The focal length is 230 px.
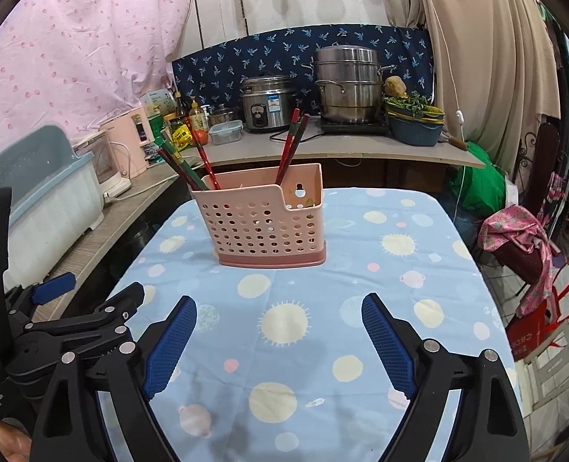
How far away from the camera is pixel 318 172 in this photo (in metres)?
0.330

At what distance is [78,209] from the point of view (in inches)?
14.93

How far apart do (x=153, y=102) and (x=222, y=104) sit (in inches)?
15.33

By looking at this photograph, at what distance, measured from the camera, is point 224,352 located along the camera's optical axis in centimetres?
26.6

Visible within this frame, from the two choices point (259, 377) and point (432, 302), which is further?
point (432, 302)

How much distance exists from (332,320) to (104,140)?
0.816m

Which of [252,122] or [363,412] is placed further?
[252,122]

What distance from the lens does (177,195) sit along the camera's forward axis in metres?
0.806

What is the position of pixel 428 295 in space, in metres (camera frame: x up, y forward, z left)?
(-0.091, 0.284, -0.208)

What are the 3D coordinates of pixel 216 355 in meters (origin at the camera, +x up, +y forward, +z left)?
(-0.159, 0.263, 0.087)

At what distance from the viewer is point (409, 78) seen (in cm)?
86.3

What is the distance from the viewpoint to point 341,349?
25.0cm

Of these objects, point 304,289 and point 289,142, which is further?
point 304,289

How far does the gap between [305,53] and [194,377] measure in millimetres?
1312

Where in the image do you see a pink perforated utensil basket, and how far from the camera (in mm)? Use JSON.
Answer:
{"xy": [267, 224], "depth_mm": 332}

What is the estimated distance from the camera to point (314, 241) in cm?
34.9

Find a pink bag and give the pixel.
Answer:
[517,231]

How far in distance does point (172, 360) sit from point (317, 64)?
1000 mm

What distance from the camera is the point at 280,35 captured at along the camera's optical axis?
889 millimetres
